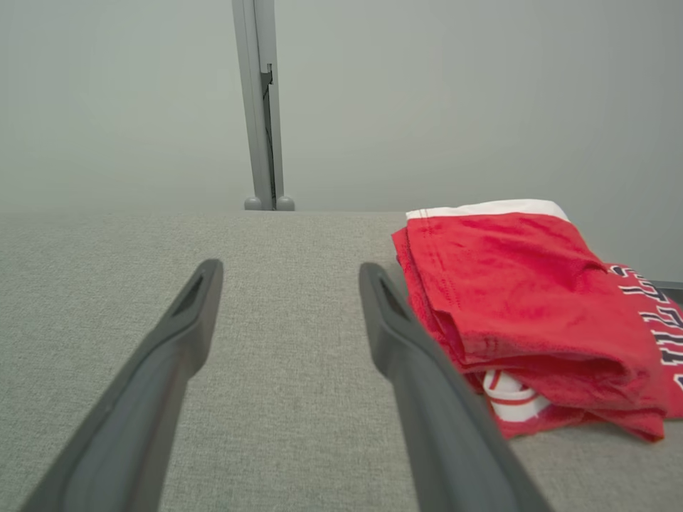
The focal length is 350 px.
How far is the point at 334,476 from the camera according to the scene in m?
0.194

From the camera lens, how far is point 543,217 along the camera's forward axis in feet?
0.954

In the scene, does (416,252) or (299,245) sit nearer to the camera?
(416,252)

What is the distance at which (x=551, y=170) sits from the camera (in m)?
0.706

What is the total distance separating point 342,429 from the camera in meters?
0.214

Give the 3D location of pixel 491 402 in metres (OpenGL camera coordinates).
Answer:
(0.088, -0.086, -0.217)

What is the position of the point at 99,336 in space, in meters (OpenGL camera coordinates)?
(-0.192, -0.064, -0.252)

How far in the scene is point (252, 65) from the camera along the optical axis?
0.592 m

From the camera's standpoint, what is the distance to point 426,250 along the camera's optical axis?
0.889 ft

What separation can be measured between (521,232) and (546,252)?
2.2 cm

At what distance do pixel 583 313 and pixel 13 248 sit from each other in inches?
21.65

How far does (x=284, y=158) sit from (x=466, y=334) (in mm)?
582

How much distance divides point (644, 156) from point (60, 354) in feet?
3.046

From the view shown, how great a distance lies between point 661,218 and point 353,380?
840mm

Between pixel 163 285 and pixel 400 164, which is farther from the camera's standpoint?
pixel 400 164

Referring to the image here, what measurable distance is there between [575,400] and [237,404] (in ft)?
0.651

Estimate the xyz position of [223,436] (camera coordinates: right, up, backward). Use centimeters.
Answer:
(-7.1, -11.0, -20.3)

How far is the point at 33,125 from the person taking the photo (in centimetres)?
63.3

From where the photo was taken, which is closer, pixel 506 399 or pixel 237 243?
pixel 506 399

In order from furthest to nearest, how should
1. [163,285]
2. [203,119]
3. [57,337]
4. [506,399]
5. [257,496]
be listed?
[203,119]
[163,285]
[57,337]
[506,399]
[257,496]

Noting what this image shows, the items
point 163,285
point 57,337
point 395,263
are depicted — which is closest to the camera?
point 57,337

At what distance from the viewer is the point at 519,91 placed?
24.64 inches

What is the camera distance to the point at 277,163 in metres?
0.703
